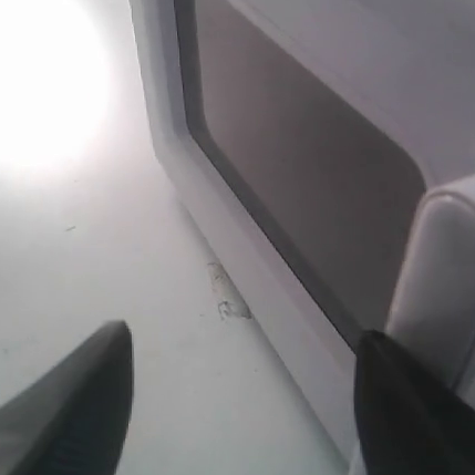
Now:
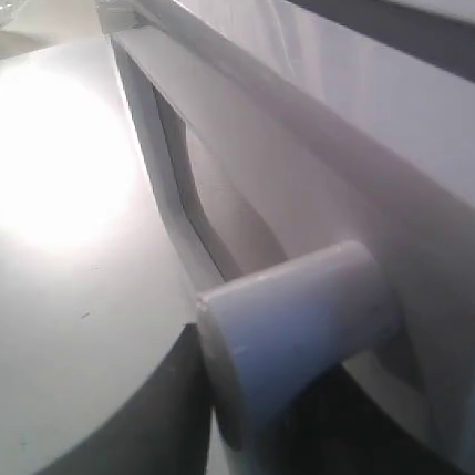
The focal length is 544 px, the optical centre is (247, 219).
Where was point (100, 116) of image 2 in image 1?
[52, 24]
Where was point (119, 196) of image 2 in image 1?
[73, 112]
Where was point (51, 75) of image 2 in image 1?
out of view
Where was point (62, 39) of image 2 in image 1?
out of view
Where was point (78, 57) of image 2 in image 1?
out of view
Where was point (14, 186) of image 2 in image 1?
out of view
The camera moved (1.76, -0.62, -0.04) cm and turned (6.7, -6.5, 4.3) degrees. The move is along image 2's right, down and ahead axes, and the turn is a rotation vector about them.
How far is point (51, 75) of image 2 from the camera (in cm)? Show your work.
Match in image 1: out of view, so can't triangulate
Estimated depth ≈ 79.9 cm
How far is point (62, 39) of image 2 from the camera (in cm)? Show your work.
Match in image 1: out of view, so can't triangulate
Estimated depth ≈ 91.5 cm
